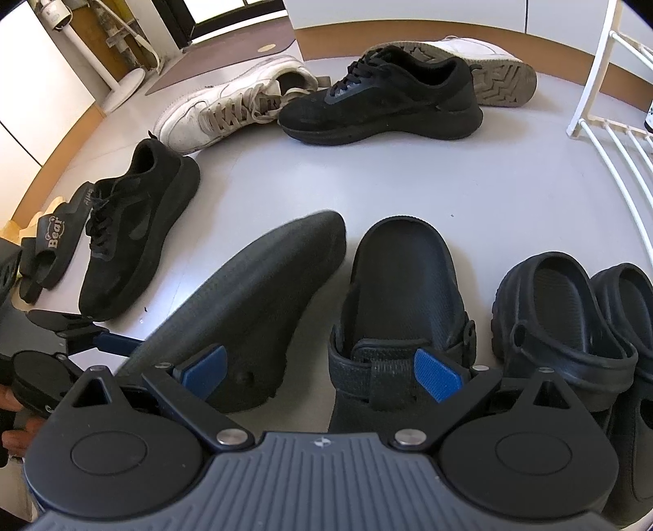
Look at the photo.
**Question:** Given the dark clog at column 402, row 294 and the surface at column 223, row 193, return the one closer to the camera. Return JSON.
**Answer:** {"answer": "dark clog at column 402, row 294"}

**Question:** Is the distance from the camera to the surface at column 527, row 426 smaller than the distance from the camera to the surface at column 406, row 167? Return JSON.
**Answer:** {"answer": true}

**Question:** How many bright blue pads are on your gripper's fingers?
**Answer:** There are two bright blue pads.

**Question:** Do you think the surface at column 366, row 341 or the surface at column 142, row 166 is closer to the camera? Return JSON.
**Answer:** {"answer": "surface at column 366, row 341"}

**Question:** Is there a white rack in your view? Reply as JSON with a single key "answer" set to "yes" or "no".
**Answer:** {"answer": "yes"}

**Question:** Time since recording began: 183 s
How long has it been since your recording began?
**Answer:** 183 s

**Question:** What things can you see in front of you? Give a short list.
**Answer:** Sneakers, sandals, clogs, a white rack, a mat

